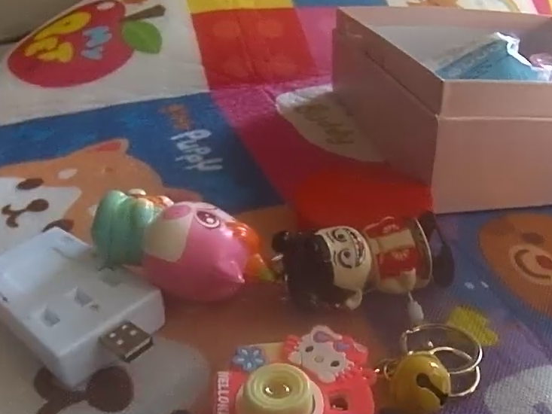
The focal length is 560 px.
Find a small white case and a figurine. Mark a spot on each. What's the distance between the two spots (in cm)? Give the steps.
Small white case: at (82, 314), depth ≈ 19.2 cm
Figurine: at (329, 266), depth ≈ 19.6 cm
Offset across the image ≈ 8.9 cm
Depth offset = 19.6 - 19.2 = 0.4 cm
Total distance = √(offset across the image² + depth offset²) = √(8.9² + 0.4²) = 8.9 cm
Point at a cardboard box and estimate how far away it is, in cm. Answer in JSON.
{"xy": [488, 144], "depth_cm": 24.6}
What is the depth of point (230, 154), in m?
0.334
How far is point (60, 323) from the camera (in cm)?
18.8
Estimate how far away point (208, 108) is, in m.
0.400
